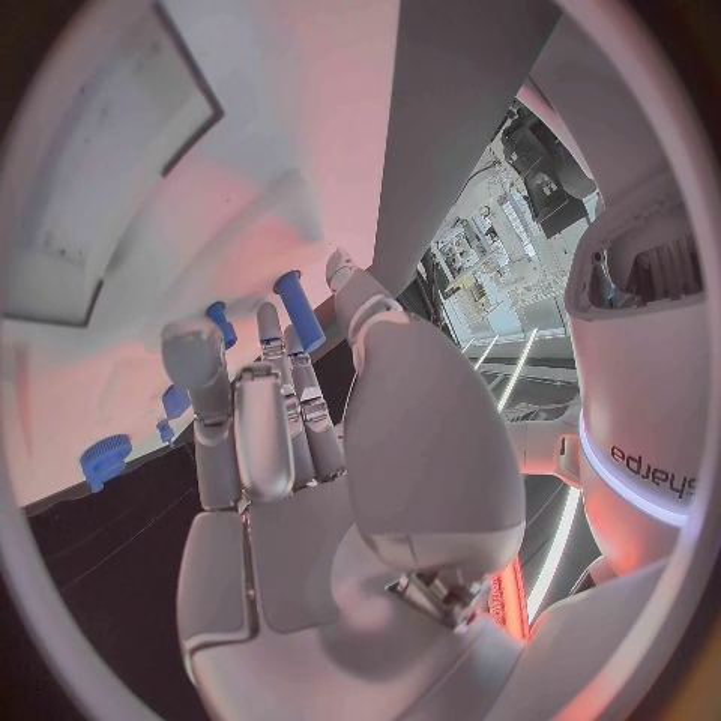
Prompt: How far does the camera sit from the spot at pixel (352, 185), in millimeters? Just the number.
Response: 103

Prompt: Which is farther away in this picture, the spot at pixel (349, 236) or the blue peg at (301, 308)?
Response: spot at pixel (349, 236)

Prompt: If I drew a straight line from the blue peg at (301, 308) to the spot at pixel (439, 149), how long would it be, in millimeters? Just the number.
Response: 142

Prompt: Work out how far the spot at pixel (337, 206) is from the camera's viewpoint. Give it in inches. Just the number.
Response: 4.4

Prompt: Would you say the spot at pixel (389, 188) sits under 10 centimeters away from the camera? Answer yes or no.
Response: no

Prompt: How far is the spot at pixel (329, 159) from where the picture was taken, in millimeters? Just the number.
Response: 78

